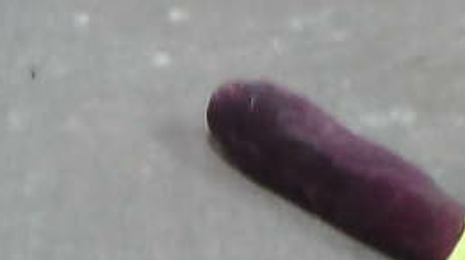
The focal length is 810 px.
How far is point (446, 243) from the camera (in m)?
0.303
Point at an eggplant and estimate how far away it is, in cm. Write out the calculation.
Pixel: (277, 136)
Edge pixels: (342, 228), (388, 150)
Size in the image = √((388 - 342)² + (228 - 150)²) = 91 px
True size ≈ 3.8 cm
Distance from the camera = focal length × true size / size in the image = 810 × 3.8 / 91 = 33.8 cm
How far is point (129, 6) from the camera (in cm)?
55.6
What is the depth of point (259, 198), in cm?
36.9
